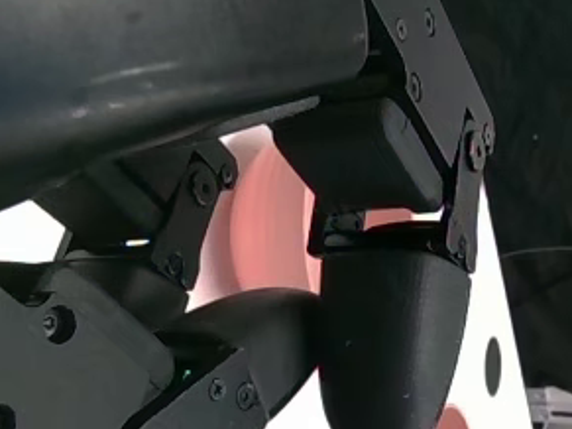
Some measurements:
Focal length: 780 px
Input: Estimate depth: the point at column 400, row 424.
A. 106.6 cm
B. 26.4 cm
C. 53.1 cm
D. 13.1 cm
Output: D
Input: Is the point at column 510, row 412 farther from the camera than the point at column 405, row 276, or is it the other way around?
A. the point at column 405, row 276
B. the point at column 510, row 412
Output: B
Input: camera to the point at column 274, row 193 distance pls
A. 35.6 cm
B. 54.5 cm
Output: A
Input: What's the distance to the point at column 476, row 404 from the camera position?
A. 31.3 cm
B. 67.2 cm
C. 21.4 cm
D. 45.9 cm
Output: B
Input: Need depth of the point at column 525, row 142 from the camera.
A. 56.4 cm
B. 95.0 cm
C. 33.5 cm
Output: B
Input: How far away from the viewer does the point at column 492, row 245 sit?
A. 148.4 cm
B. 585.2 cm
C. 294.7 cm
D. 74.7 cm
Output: D
